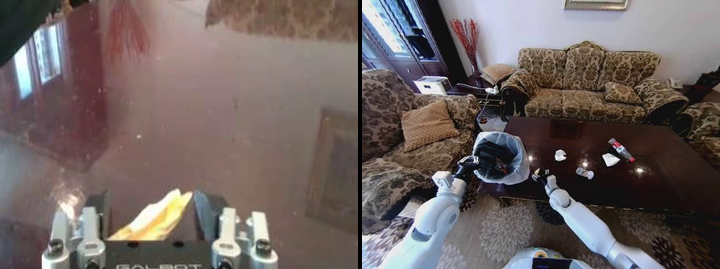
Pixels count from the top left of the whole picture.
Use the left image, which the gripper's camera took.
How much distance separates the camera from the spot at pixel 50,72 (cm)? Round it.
41cm
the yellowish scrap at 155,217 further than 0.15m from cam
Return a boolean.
True
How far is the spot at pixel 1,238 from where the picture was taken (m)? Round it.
0.22m
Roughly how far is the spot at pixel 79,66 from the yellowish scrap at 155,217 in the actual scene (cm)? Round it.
26cm
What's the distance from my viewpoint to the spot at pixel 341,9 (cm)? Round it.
58cm
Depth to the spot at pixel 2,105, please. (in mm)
352mm
